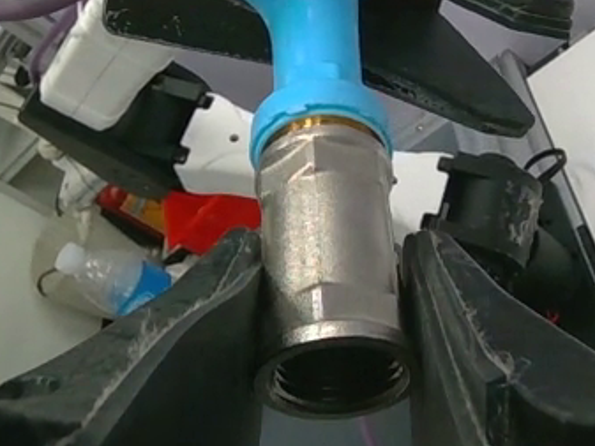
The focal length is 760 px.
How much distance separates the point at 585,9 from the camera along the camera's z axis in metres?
0.745

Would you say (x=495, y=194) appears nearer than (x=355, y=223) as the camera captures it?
No

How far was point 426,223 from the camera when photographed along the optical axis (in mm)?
522

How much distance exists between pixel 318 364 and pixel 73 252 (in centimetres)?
73.0

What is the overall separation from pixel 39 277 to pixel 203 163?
2.500 meters

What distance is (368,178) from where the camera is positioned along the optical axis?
5.41 inches

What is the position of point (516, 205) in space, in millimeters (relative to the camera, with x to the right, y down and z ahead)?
(152, -12, 519)

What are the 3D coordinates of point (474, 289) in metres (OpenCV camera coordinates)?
(0.024, 0.009, 0.103)

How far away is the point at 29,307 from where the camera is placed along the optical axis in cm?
282.5

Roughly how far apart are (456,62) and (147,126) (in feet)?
1.270

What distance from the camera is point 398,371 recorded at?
128 millimetres

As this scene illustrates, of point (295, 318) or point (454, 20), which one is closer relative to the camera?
point (295, 318)

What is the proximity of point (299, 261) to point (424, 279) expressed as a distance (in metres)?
0.021

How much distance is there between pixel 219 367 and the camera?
10.7cm

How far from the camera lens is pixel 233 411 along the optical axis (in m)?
0.117

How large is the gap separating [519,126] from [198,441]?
0.112 meters

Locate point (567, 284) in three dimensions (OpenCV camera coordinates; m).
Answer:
(0.208, 0.047, 0.578)

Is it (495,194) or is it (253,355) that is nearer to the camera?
(253,355)

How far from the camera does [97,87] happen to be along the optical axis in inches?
19.24

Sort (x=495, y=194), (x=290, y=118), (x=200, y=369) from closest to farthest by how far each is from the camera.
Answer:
(x=200, y=369) < (x=290, y=118) < (x=495, y=194)

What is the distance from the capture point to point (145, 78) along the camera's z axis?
0.476 meters

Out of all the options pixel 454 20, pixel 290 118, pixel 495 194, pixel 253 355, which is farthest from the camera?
pixel 454 20

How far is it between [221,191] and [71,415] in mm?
519
